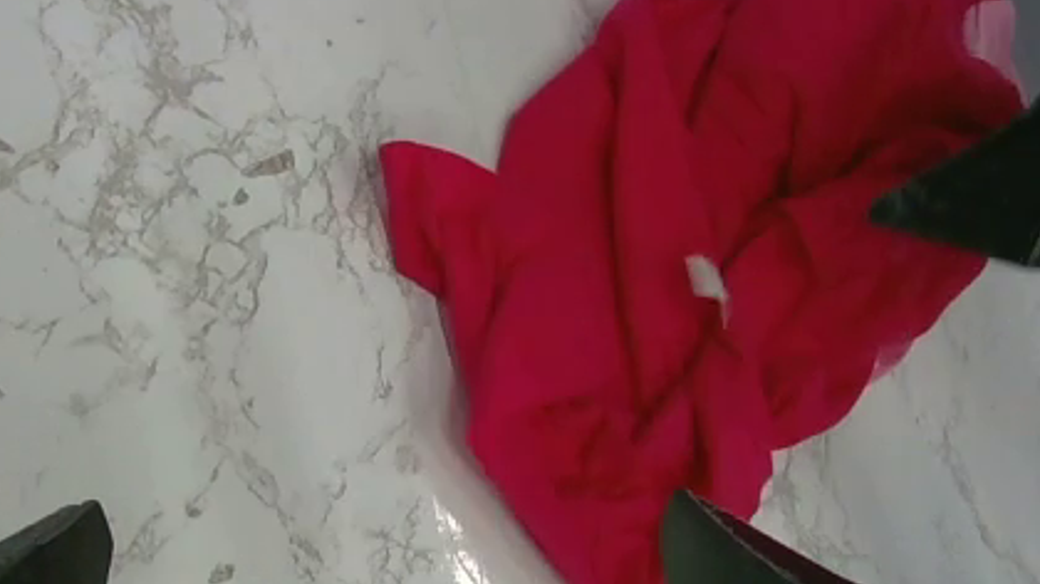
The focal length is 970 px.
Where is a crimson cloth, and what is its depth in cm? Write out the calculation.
Pixel: (731, 129)
Edge pixels: (610, 16), (850, 406)
Apparent size = √((850 − 610)² + (406 − 16)²) = 458 px
Real size ≈ 24.3 cm
Depth = focal length × real size ÷ apparent size = 970 × 24.3 ÷ 458 = 51.5 cm
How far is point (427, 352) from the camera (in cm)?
42.1
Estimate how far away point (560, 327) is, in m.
0.42
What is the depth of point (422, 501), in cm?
40.4
